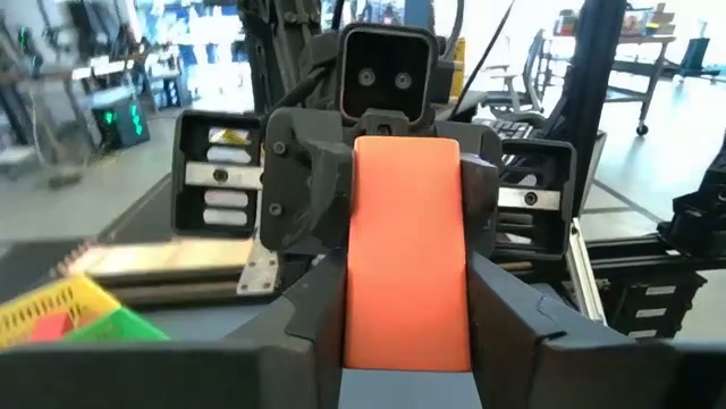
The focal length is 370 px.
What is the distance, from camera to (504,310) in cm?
7.2

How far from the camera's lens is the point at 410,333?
3.36 inches

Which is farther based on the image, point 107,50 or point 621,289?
point 107,50

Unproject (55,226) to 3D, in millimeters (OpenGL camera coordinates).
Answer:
(-2161, -127, -2524)

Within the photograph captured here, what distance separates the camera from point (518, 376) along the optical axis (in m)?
0.067

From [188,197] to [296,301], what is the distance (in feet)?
0.402

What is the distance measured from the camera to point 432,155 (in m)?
0.100

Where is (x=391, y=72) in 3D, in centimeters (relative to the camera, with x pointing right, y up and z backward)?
(1.3, 6.9, -18.6)

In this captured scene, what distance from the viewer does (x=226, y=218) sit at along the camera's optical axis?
0.176 metres

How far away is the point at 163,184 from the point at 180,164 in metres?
3.463

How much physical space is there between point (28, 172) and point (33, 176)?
0.434 ft

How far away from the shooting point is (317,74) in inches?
9.34

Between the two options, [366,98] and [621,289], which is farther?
[621,289]

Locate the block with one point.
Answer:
[406,256]

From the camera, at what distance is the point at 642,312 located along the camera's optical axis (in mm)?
554

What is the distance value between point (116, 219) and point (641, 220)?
3.576 metres

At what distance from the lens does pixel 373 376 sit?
390mm
